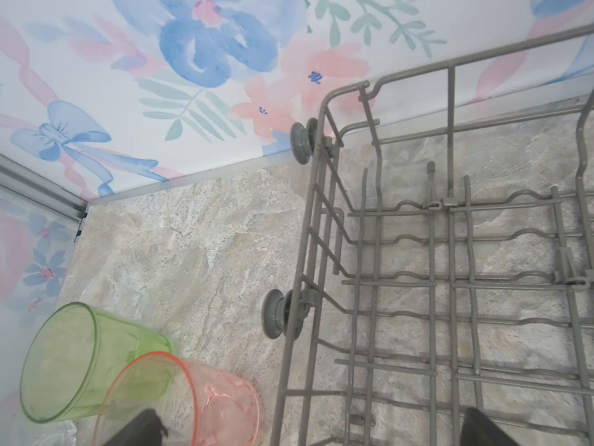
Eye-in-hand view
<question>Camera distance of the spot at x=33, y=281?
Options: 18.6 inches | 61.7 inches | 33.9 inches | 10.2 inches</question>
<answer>18.6 inches</answer>
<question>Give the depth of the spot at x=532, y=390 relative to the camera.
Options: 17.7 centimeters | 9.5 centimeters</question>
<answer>17.7 centimeters</answer>
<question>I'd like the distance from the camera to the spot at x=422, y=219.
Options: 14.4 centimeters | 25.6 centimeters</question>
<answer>25.6 centimeters</answer>
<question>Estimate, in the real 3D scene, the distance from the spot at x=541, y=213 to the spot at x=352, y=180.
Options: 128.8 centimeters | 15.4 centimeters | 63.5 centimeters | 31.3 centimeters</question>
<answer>15.4 centimeters</answer>
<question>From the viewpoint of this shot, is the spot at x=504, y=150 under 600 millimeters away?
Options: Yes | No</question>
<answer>Yes</answer>
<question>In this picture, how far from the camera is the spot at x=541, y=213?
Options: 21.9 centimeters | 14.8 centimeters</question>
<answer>21.9 centimeters</answer>
